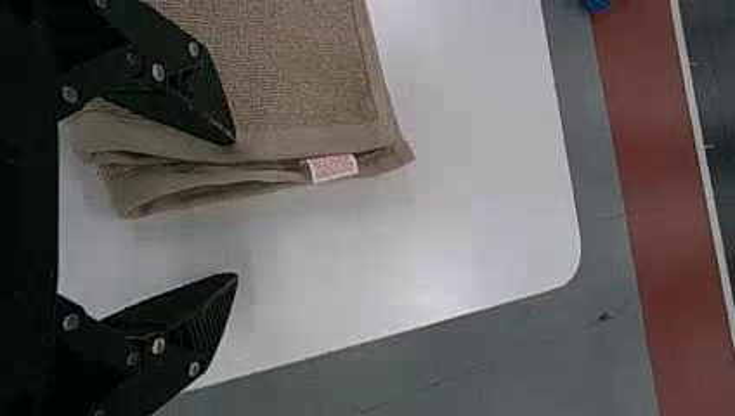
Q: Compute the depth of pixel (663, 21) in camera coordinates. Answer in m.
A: About 2.206 meters.
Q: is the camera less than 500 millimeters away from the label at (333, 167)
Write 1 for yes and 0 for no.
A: 1
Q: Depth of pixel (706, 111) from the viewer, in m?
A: About 2.309 meters.
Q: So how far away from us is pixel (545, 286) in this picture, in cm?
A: About 30.9 centimeters.
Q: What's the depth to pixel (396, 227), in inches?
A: About 9.9 inches.
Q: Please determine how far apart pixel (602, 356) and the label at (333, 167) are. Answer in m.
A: About 1.827 meters.
